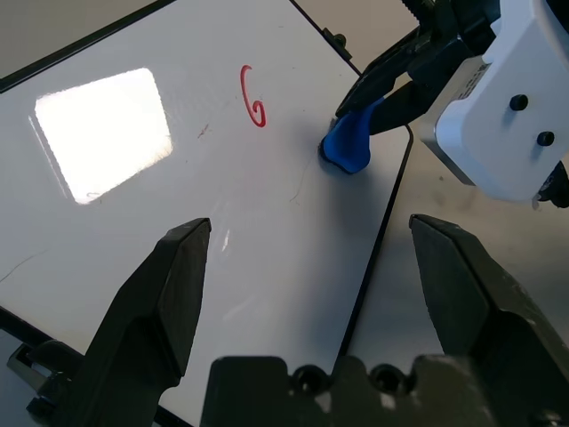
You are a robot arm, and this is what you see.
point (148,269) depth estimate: 8.6 centimeters
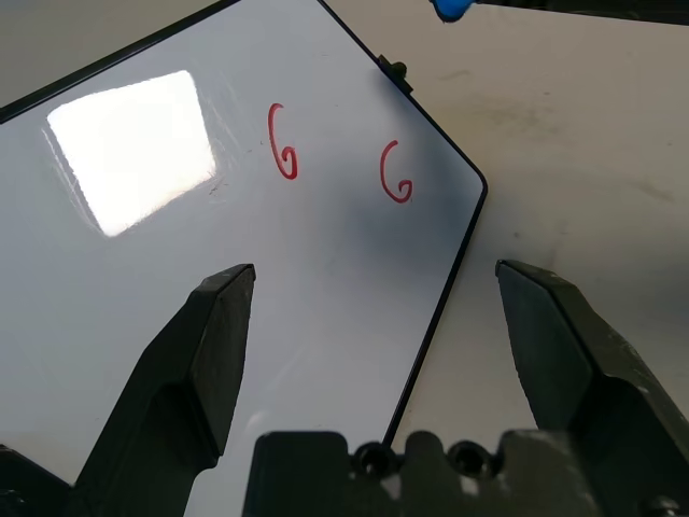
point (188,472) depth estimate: 8.2 centimeters
